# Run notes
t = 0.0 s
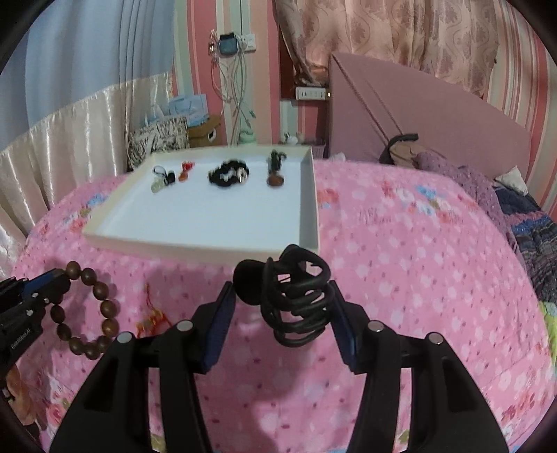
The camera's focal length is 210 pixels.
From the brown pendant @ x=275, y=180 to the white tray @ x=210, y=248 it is 16.6 centimetres.
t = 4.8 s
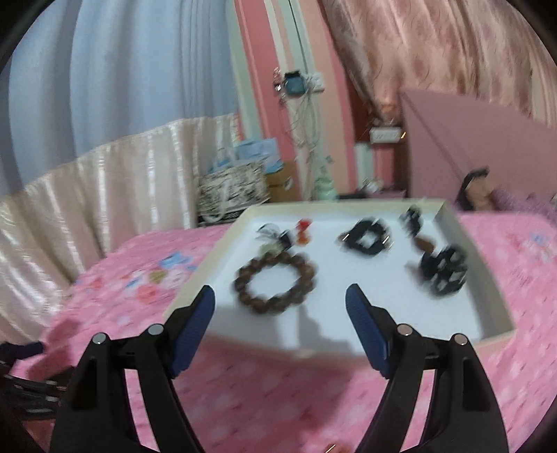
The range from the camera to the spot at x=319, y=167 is 100.6 centimetres.
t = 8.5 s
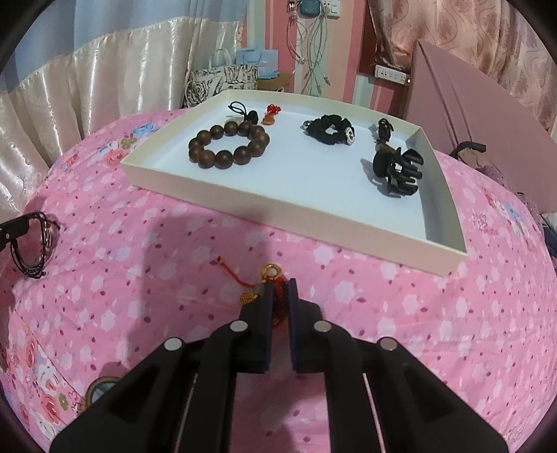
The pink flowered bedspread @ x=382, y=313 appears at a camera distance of 12.3 centimetres.
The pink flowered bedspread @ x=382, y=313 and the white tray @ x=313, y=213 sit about 8.2 centimetres from each other.
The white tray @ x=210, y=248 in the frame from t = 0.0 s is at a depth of 19.7 centimetres.
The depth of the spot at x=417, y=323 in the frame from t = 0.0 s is 15.6 centimetres.
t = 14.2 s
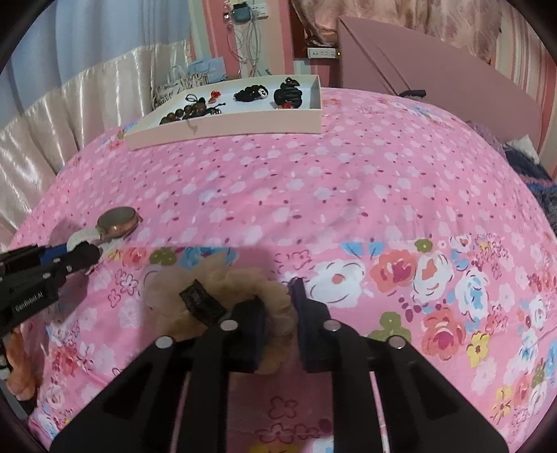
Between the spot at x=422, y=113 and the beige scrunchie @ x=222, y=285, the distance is 43.5 centimetres.
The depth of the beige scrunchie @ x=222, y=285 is 11.3 centimetres.
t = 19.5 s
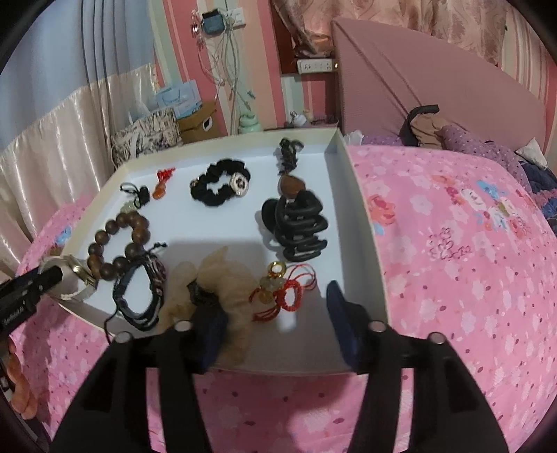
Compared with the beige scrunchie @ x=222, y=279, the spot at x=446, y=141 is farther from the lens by 46.8 centimetres.
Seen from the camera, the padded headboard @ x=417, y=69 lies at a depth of 57.8 centimetres.
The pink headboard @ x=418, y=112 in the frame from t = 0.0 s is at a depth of 80.5 centimetres.
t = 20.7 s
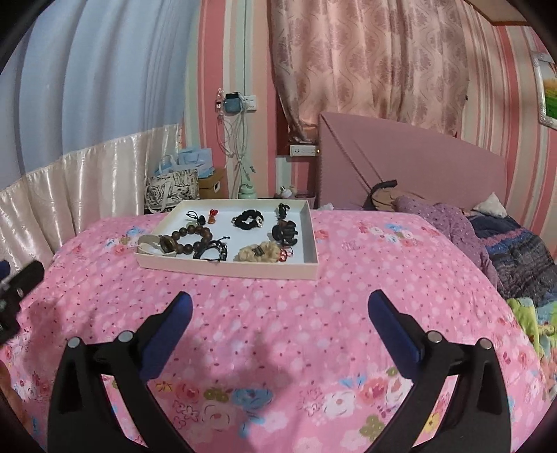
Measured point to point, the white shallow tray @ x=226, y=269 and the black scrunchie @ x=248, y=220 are 19.2 centimetres apart.
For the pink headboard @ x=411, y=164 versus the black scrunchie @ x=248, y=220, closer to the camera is the black scrunchie.
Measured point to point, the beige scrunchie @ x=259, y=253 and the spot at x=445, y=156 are 148.2 centimetres apart.
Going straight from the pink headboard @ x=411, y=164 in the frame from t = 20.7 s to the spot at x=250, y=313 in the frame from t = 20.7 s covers 129.3 centimetres.
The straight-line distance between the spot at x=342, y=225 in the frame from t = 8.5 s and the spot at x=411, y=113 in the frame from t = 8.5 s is 89.4 centimetres.
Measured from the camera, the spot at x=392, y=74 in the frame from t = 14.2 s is 75.7 centimetres away.
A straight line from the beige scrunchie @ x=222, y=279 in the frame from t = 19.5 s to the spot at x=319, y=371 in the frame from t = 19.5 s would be 8.0 centimetres long.
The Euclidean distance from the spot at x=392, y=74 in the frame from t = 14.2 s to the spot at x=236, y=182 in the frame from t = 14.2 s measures 110.0 centimetres.
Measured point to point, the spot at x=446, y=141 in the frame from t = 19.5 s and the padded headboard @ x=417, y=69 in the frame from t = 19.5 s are 34.4 centimetres apart.
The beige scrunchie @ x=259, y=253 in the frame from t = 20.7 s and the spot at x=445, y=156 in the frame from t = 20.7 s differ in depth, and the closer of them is the beige scrunchie @ x=259, y=253 in the frame from t = 20.7 s.
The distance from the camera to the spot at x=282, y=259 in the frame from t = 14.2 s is 13.9 centimetres.
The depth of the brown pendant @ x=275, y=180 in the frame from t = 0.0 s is 32.1 centimetres.
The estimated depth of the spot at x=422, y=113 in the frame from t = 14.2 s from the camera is 29.6 centimetres.
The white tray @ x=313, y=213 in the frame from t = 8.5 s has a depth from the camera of 13.7 centimetres.
